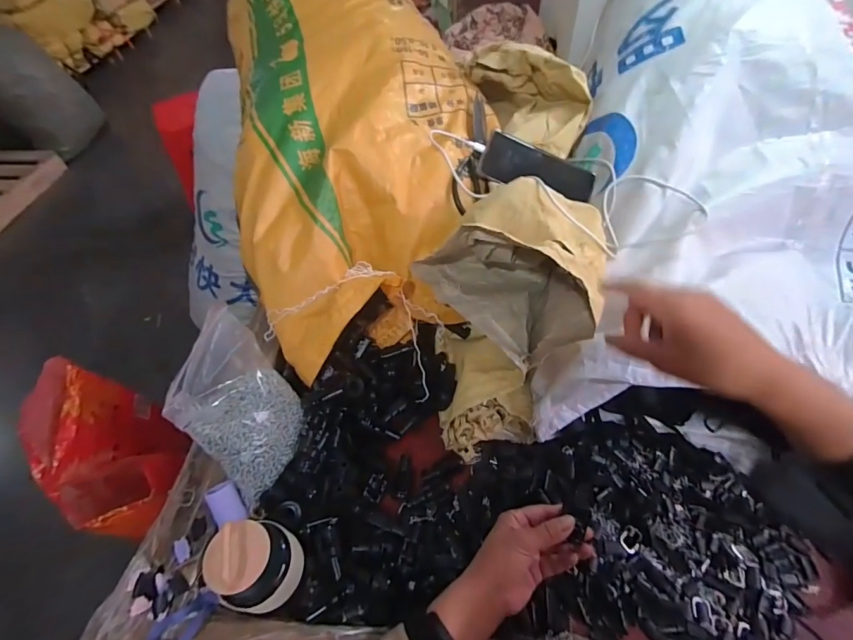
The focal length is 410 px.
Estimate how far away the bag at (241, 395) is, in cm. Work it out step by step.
Edge pixels: (215, 306), (251, 510)
Physical size across the view ~ 25.2 cm
Apparent size = sqrt((251 - 215)**2 + (510 - 306)**2) = 207 px
Depth = focal length * physical size / apparent size = 410 * 25.2 / 207 = 49.9 cm
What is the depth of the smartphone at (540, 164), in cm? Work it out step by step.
Edge pixels: (482, 152), (589, 200)
Physical size across the view ~ 16.6 cm
Apparent size = sqrt((589 - 482)**2 + (200 - 152)**2) = 117 px
Depth = focal length * physical size / apparent size = 410 * 16.6 / 117 = 58.2 cm
